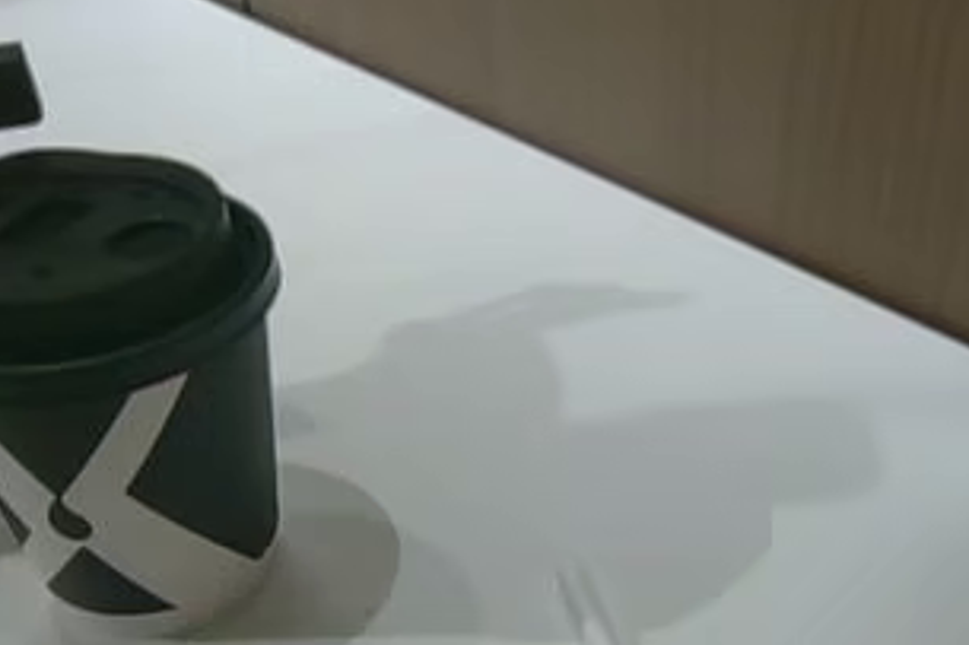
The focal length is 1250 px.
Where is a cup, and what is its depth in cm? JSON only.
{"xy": [77, 303], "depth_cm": 26.1}
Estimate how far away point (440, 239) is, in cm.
49.6
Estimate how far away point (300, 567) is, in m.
0.352
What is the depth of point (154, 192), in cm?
29.6
